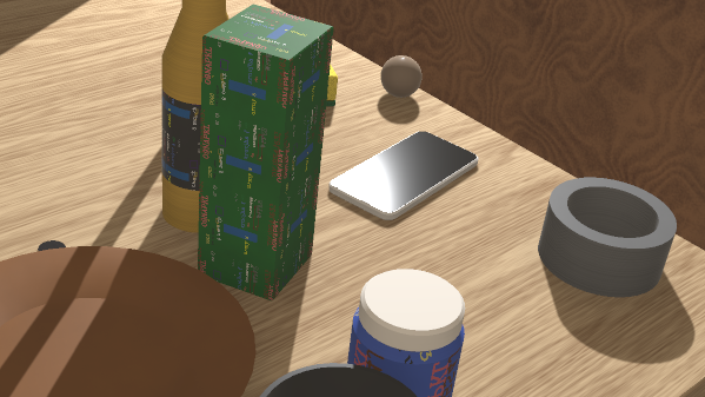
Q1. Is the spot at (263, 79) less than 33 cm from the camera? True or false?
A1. false

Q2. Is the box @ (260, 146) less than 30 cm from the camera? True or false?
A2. false

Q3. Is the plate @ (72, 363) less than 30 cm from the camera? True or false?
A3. false

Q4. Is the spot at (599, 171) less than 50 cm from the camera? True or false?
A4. false

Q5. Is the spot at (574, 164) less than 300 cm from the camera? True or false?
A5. true

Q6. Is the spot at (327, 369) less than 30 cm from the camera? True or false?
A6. false

